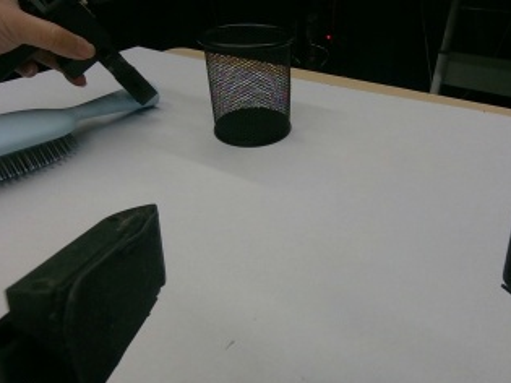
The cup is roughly 3.0 in across.
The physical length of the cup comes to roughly 4.9 in.
